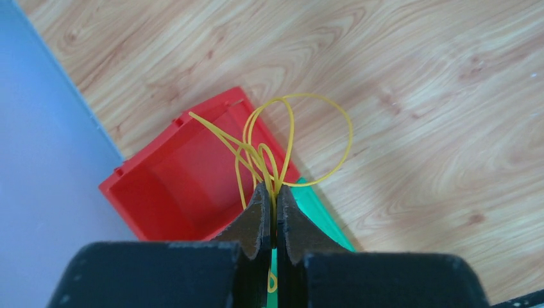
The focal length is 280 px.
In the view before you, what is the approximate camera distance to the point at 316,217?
304mm

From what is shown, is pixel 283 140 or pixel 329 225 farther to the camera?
pixel 283 140

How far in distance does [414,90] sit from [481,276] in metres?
0.242

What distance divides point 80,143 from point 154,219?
16.5 centimetres

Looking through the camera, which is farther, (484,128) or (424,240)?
(424,240)

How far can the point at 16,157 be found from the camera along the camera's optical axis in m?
0.298

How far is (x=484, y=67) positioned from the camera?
282 millimetres

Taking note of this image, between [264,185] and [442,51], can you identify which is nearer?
[264,185]

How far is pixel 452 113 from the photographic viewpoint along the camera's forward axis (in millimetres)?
297

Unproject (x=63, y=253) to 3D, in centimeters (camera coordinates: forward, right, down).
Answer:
(29.3, -22.9, 10.3)

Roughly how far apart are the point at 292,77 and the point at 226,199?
17.3 centimetres

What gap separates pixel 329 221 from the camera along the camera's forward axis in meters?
0.310

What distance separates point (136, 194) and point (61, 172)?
102 millimetres

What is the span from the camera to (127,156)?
14.57 inches

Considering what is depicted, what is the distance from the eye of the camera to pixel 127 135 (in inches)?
14.27

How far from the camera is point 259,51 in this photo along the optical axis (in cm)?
31.3

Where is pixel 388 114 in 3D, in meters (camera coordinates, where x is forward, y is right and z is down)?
(0.307, 0.124, -0.047)
